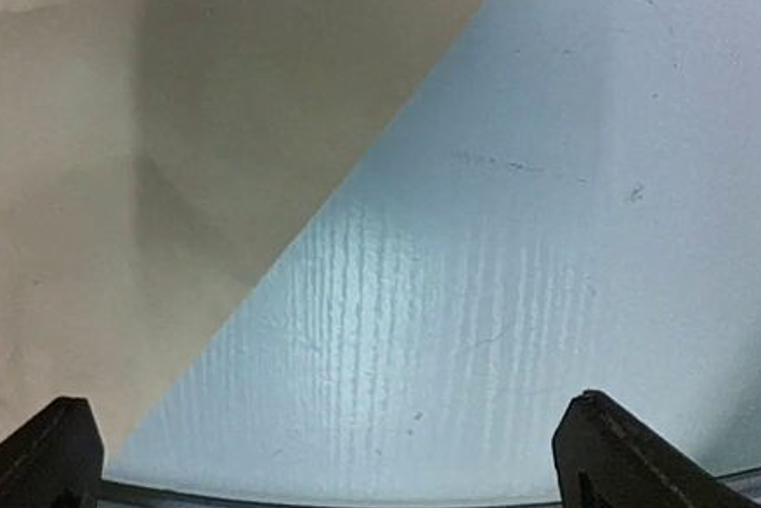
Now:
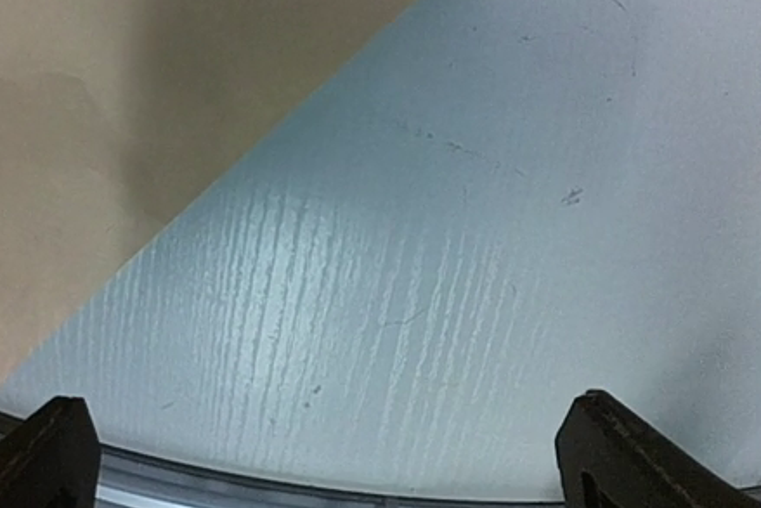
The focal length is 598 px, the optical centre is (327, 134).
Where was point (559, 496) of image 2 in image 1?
hidden
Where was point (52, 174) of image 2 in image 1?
[136, 252]
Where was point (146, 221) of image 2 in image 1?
[234, 284]
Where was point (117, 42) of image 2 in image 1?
[179, 119]
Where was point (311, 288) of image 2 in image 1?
[400, 322]
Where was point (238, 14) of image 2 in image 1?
[291, 75]
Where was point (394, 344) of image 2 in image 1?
[486, 362]
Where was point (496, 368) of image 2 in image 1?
[586, 369]
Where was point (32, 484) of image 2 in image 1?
on the gripper
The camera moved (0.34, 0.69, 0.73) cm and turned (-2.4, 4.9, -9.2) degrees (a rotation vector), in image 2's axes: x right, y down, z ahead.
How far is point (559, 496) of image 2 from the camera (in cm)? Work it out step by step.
Same point in image 1: hidden, so can't triangulate
Depth by eye ≈ 20.4 cm
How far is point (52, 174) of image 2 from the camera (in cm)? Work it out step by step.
Same point in image 1: (136, 252)
Lens distortion: too large to triangulate
Depth by eye ≈ 17.9 cm
